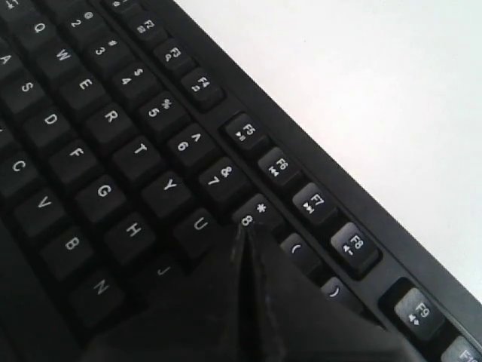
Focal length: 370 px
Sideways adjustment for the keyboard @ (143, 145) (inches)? 1.5 in to the left
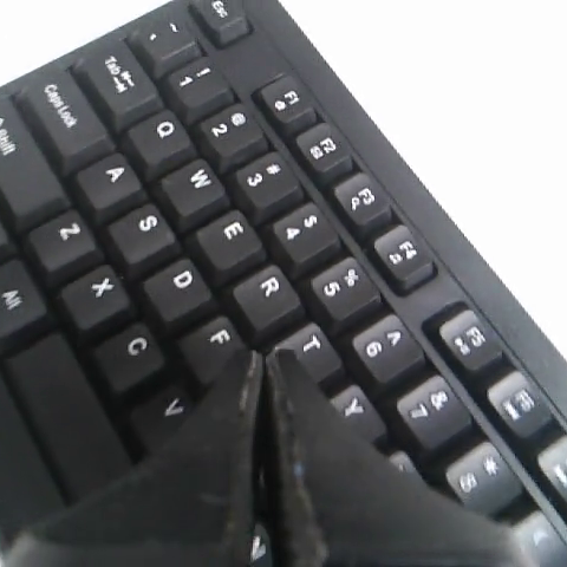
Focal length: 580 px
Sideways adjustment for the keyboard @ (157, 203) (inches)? 1.1 in to the left
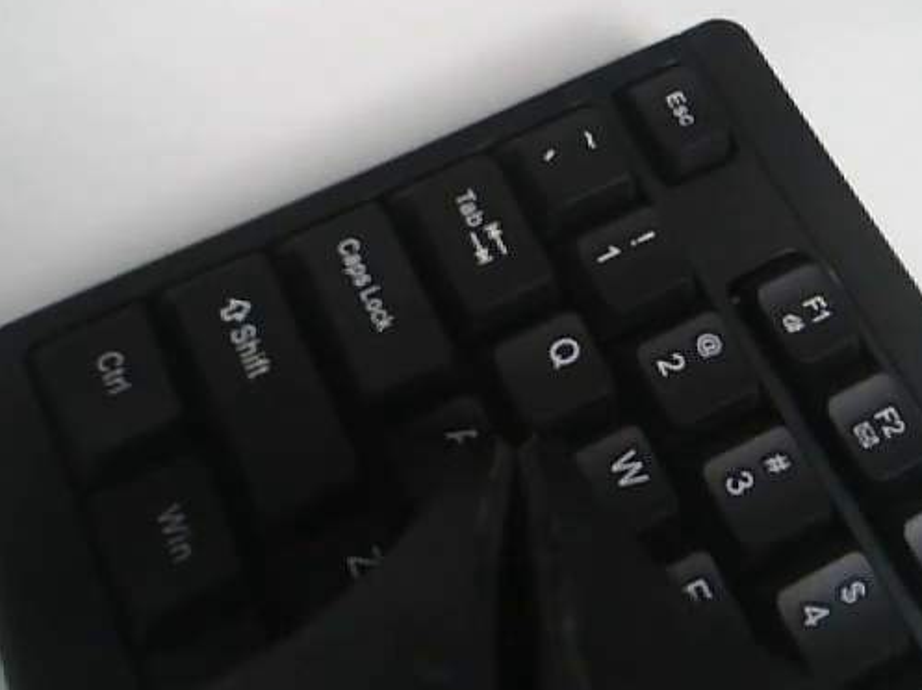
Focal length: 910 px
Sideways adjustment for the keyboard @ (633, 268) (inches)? 0.7 in to the right
